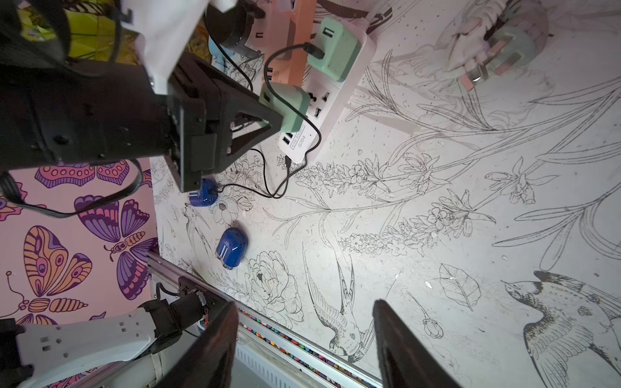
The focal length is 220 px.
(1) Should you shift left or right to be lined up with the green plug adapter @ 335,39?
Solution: Right.
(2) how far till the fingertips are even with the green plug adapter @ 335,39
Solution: 0.170 m.
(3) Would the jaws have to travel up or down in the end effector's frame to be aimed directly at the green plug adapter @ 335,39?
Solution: Up.
